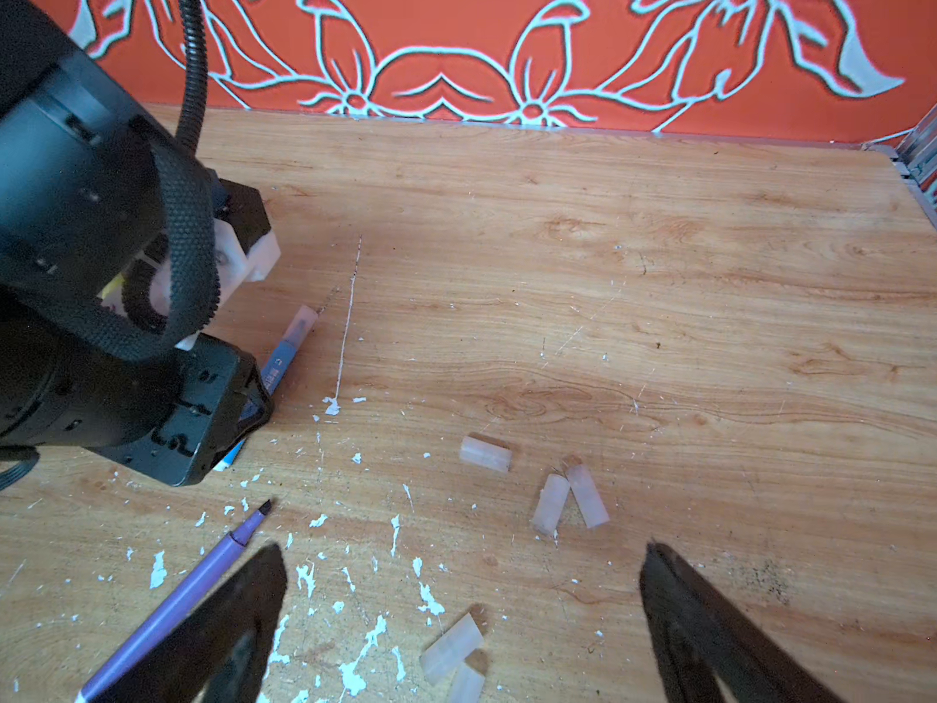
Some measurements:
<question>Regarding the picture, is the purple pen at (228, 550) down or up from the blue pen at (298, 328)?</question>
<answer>down</answer>
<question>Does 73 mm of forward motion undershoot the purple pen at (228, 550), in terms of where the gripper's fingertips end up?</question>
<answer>Yes.</answer>
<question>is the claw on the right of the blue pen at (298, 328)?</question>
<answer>Yes.</answer>
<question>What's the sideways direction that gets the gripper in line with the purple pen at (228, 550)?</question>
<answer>left</answer>
